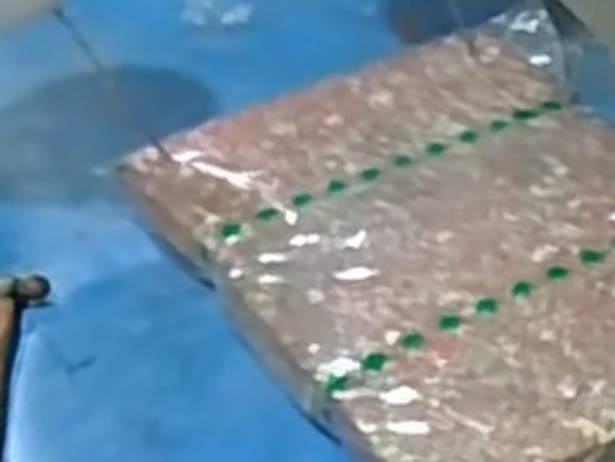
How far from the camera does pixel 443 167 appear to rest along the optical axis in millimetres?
1118

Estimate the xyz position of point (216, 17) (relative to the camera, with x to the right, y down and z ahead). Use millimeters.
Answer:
(-97, -236, 1548)

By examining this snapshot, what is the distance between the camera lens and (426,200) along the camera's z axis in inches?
42.34

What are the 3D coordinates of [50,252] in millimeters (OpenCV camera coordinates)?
(-205, 17, 1184)

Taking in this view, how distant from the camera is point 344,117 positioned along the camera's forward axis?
120.1 centimetres

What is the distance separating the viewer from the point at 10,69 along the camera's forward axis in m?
1.457

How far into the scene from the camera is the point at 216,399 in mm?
1011

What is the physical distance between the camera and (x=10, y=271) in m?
1.173

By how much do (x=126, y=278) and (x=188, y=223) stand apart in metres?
0.077

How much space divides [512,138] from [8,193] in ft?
1.475

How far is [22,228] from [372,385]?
1.396 ft

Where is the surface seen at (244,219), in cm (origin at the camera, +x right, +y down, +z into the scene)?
(-4.7, -1.0, 110.1)

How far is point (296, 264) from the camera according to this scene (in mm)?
1039

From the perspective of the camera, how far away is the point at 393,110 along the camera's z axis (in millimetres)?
1193

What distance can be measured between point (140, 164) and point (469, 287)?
34.3 cm

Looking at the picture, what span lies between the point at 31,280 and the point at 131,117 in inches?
10.80

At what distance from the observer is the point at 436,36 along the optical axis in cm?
132.9

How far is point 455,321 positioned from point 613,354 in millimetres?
116
